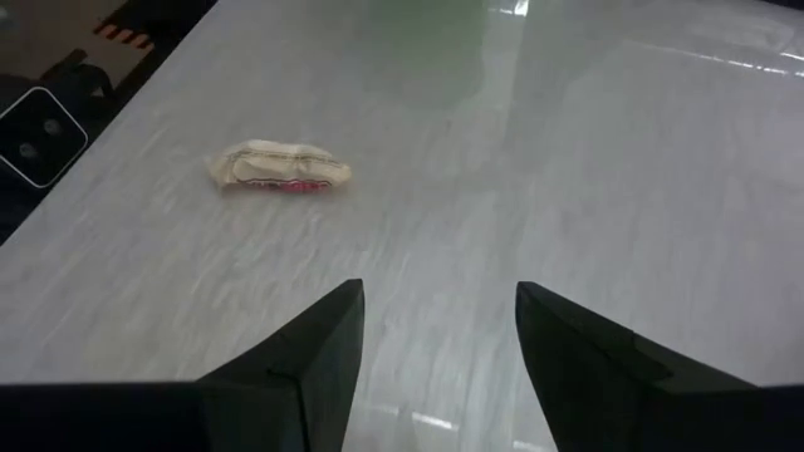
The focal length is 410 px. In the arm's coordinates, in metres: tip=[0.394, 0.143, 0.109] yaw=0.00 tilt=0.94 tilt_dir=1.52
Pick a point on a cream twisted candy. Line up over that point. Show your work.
Cream twisted candy: at (258, 163)
Where the gripper would land: (409, 386)
Offset right in the picture ≈ -0.089 m
Offset up in the picture ≈ 0.112 m
Picture right, in the arm's axes = (cos(yaw), sin(yaw)) = (cos(0.00), sin(0.00)) = (1.000, 0.000)
Picture up, in the arm's axes = (-sin(yaw), cos(yaw)) = (0.000, 1.000)
Move = offset right · picture right + offset up · picture up = -0.089 · (1.000, 0.000) + 0.112 · (0.000, 1.000) = (-0.089, 0.112) m
Goal = tip + move = (0.394, 0.143) + (-0.089, 0.112) = (0.305, 0.255) m
Length of the move = √((-0.089)² + 0.112²) = 0.143 m
Lined up already (within 0.02 m)? 0.143 ≥ 0.02, so no
